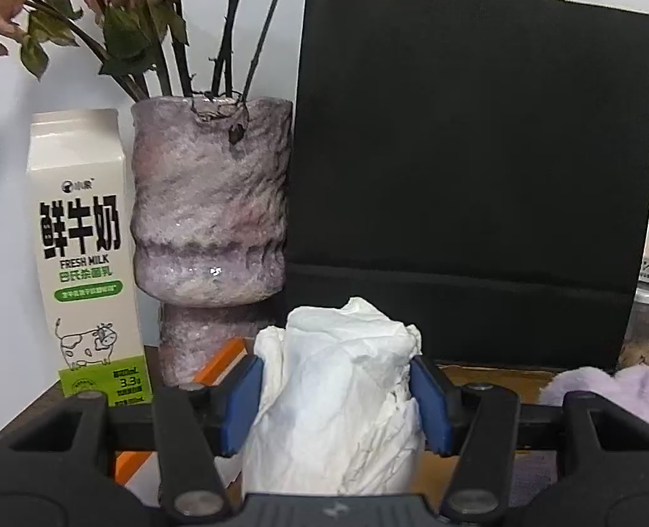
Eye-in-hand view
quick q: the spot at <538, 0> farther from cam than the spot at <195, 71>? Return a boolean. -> False
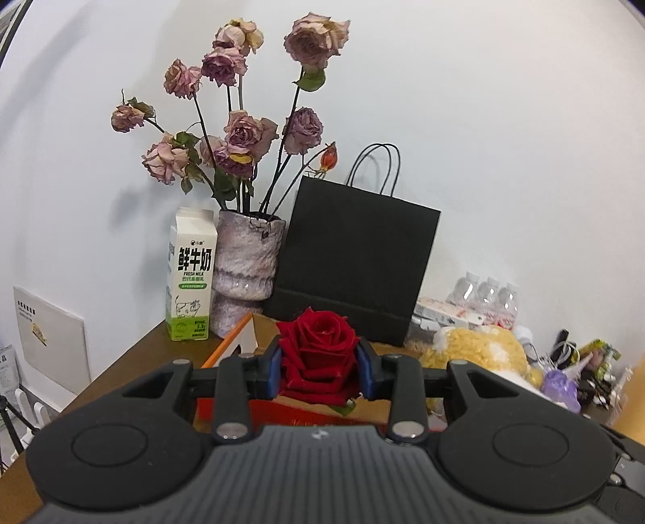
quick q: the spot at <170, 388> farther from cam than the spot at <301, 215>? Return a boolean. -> False
